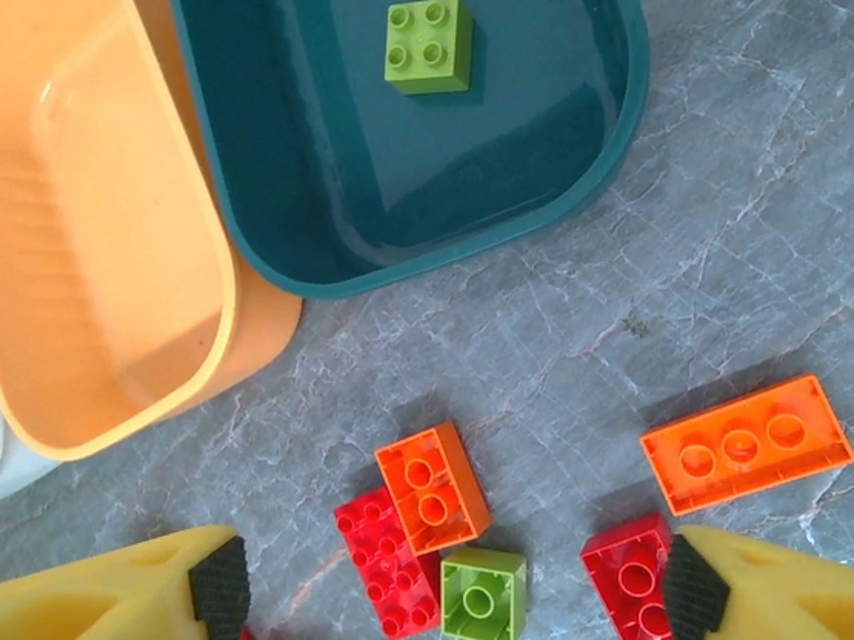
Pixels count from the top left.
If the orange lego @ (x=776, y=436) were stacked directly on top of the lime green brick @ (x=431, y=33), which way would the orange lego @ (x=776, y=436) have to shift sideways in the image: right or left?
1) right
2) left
2)

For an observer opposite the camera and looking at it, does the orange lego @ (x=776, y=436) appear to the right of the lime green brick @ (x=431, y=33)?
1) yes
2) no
2)

